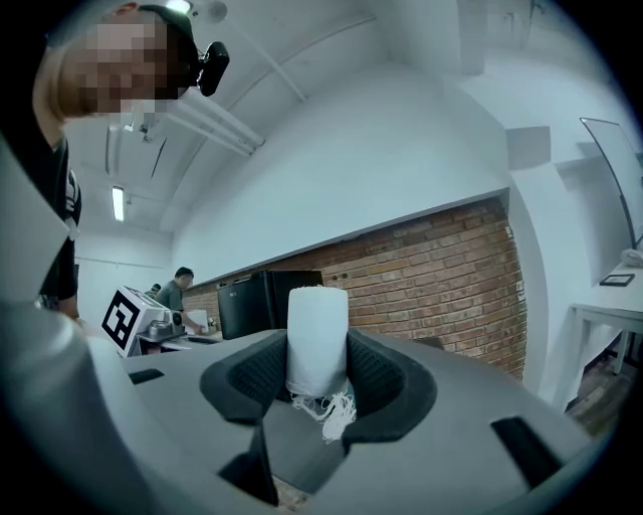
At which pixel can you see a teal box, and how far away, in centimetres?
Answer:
This photo doesn't show any teal box.
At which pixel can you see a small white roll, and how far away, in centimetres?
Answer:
(315, 342), 8.0 cm
